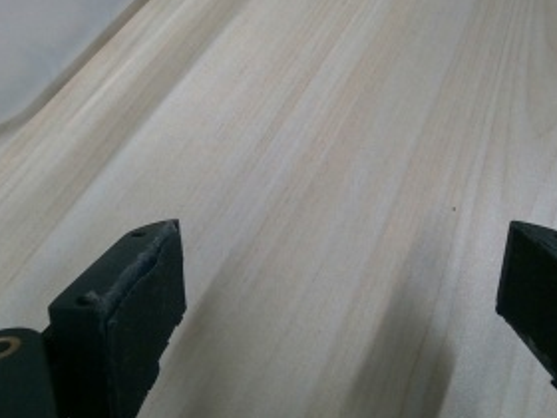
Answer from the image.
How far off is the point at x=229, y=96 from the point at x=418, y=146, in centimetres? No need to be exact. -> Somewhere around 7cm.
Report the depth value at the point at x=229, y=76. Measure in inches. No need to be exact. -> 6in from the camera.
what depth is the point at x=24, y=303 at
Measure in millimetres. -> Somewhere near 115mm.
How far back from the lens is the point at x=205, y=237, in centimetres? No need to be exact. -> The camera is 12cm from the point at x=205, y=237.
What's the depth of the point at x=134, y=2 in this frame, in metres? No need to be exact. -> About 0.16m.
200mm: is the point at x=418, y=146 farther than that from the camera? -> no
